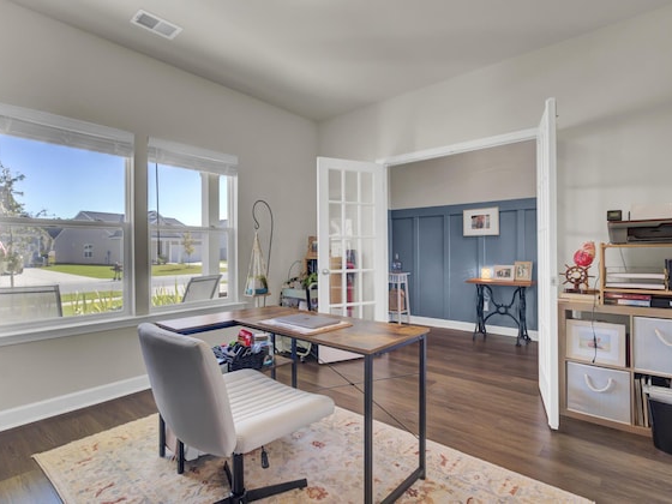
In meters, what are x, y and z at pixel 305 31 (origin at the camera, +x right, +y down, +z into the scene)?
(-0.23, -1.65, 2.78)

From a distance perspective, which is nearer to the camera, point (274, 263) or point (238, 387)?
point (238, 387)

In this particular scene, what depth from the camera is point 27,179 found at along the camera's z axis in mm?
2495

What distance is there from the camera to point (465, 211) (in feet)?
17.2

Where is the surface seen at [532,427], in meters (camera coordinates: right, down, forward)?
(1.25, 1.13, 2.40)

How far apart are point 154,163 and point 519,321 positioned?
4.49 meters

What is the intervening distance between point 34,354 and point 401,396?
2.63m

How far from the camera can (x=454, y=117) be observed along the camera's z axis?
3519mm

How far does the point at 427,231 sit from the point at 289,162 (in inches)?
97.2

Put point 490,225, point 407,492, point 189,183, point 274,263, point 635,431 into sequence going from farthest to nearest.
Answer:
point 490,225 > point 274,263 > point 189,183 > point 635,431 > point 407,492

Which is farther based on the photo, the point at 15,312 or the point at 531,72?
the point at 531,72

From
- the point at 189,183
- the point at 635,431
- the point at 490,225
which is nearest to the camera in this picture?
the point at 635,431

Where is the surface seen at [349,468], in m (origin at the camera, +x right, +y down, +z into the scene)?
(0.07, 1.15, 1.96)

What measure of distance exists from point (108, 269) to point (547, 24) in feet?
12.4

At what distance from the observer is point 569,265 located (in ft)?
9.37

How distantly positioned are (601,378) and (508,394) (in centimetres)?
71

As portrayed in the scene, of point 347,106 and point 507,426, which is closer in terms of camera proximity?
point 507,426

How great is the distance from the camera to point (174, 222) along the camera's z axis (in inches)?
129

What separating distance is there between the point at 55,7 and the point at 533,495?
400 centimetres

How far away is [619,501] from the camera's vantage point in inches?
67.5

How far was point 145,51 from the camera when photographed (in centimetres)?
298

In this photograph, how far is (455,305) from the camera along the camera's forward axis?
538cm

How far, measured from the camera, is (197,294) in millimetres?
3472
